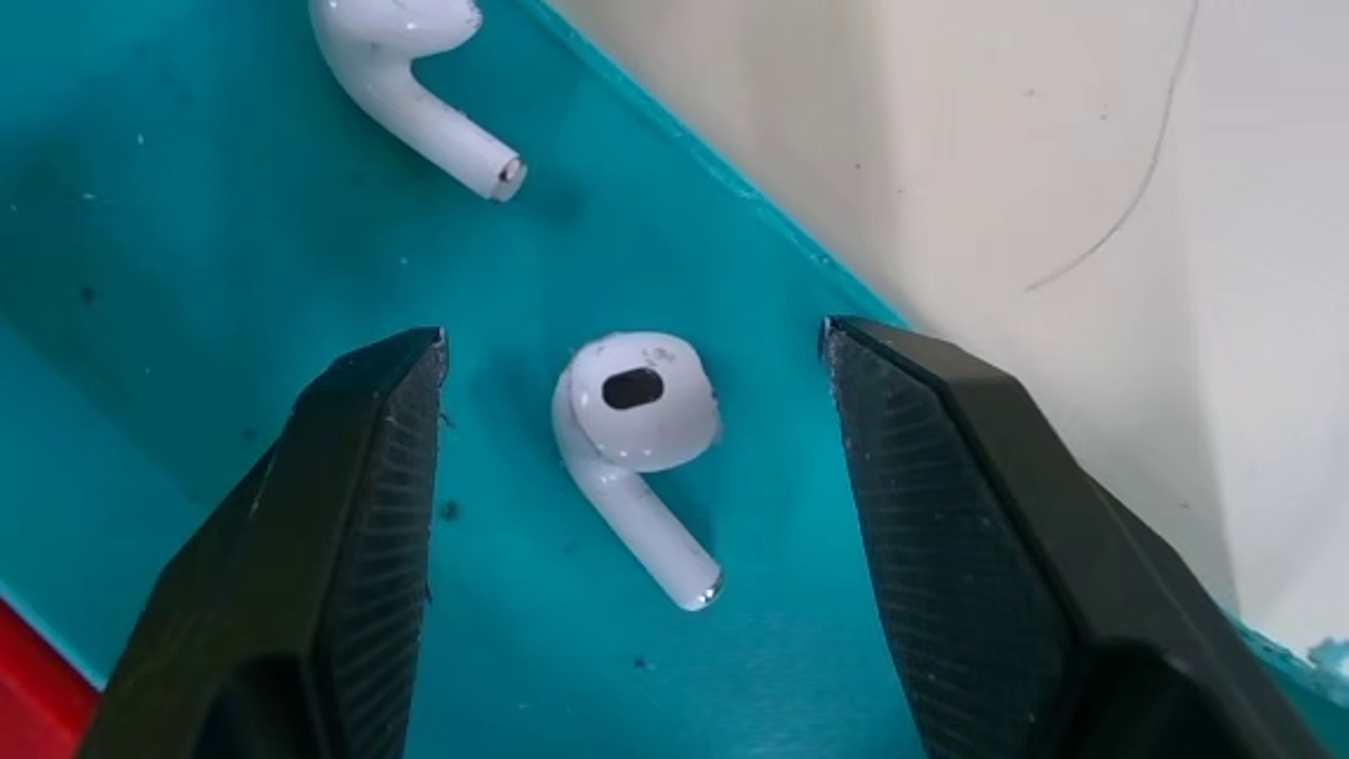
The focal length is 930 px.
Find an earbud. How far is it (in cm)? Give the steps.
Location: (635, 412)
Opposite edges: (636, 332), (636, 555)
Apparent span = 555 − 332 = 223 px
Physical span ≈ 2.6 cm
Distance = focal length × physical span ÷ apparent span = 930 × 2.6 ÷ 223 = 10.8 cm
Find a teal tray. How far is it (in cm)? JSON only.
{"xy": [128, 252], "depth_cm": 12.2}
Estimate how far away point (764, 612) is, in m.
0.12
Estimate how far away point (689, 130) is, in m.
0.12
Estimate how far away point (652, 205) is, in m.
0.12
